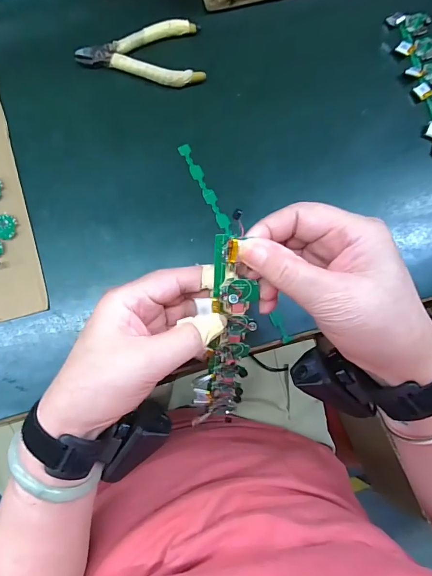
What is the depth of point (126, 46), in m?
0.361
